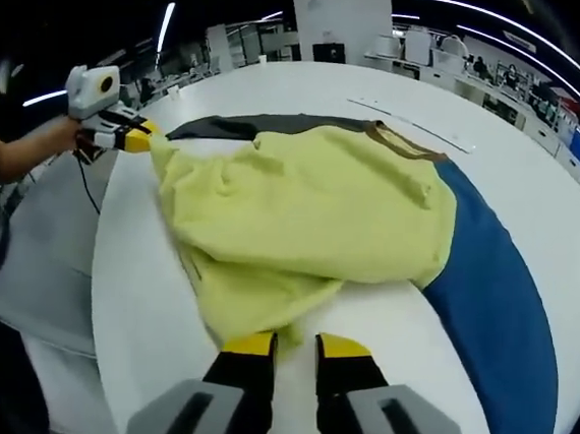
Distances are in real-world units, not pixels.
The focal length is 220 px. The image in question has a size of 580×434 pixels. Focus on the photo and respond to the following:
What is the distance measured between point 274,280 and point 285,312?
0.03m

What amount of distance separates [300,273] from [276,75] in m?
0.93

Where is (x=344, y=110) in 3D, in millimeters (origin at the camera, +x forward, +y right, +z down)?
(379, 106, -214)

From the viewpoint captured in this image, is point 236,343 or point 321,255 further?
point 321,255

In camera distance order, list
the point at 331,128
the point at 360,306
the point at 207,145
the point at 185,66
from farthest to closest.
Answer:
the point at 185,66 → the point at 207,145 → the point at 331,128 → the point at 360,306

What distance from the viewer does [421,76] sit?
4.899ft

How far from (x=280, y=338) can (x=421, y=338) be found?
0.10 metres

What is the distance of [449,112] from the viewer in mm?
393

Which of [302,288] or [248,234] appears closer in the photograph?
[302,288]

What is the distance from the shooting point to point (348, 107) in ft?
1.29

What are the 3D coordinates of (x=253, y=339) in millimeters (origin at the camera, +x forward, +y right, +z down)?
(93, -18, 61)

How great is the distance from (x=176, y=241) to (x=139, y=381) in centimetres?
14.0

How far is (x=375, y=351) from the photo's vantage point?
4.26 inches

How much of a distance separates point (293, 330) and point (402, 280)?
0.286 feet

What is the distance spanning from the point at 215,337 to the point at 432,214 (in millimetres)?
203

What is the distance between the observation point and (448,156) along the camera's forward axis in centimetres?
24.8

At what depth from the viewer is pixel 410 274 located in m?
0.13

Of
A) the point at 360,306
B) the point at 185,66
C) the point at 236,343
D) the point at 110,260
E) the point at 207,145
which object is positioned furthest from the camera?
the point at 185,66

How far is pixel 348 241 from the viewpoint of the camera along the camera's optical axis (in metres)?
0.15

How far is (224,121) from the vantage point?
385mm

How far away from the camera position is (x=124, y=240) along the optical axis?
208mm

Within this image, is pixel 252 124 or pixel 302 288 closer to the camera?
pixel 302 288

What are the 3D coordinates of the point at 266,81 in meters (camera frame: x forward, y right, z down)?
(0.700, -0.091, -0.519)
